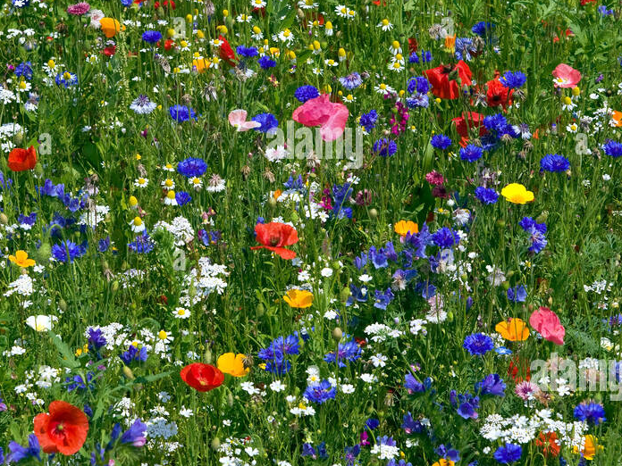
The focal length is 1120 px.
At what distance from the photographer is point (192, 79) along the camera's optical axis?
14.6 ft

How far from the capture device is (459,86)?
424 cm

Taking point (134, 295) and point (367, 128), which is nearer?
point (134, 295)

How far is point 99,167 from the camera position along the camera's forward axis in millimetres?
4137

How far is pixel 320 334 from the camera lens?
321 cm

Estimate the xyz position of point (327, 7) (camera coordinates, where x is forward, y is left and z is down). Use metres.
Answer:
(4.95, -0.07, -1.00)

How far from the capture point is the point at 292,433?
121 inches

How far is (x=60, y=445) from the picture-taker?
8.18ft

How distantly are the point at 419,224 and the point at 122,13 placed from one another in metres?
1.84

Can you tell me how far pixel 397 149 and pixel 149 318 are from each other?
4.11ft

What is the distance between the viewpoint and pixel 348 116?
3998mm

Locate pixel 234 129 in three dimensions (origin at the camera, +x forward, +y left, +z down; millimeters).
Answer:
(4059, 277, -374)

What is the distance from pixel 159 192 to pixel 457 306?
1164mm

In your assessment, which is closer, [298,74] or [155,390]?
[155,390]

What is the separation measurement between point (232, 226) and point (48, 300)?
685 millimetres

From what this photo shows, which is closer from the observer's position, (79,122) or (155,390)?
(155,390)

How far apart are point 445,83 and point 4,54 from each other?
189 centimetres

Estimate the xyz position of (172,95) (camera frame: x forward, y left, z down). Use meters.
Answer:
(4.36, 0.54, -0.54)

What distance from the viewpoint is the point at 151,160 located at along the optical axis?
156 inches

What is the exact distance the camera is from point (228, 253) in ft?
11.9

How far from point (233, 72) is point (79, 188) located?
2.84ft
